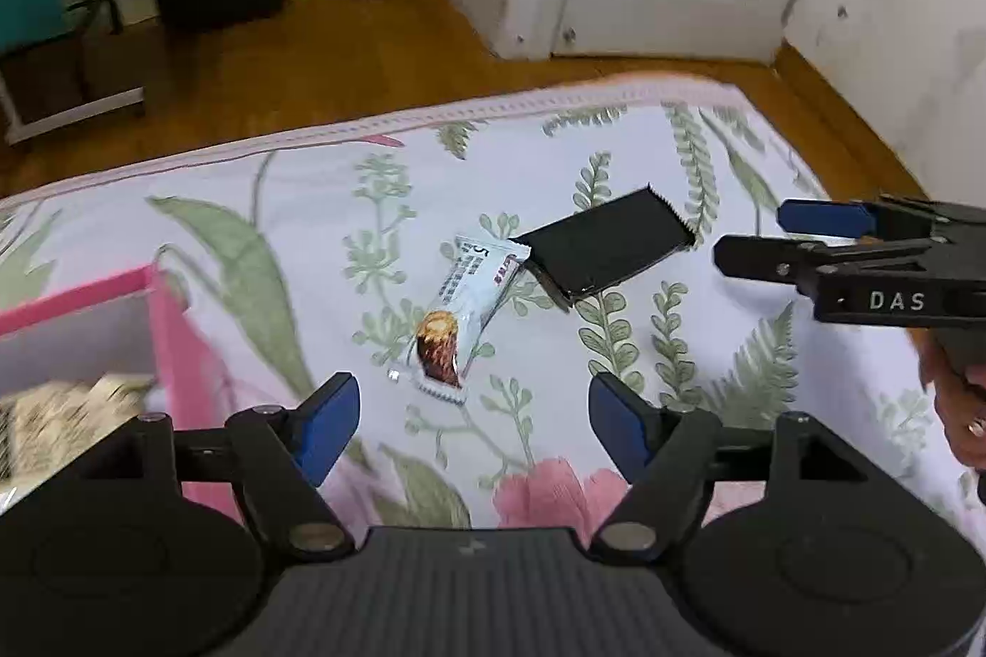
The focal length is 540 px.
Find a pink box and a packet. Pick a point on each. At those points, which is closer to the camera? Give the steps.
Pink box: at (123, 324), depth ≈ 21.2 cm
Packet: at (444, 344), depth ≈ 29.1 cm
Compare the depths: 21.2 < 29.1
Answer: pink box
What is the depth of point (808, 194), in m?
0.435
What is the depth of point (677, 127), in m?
0.456
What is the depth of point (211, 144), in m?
1.022
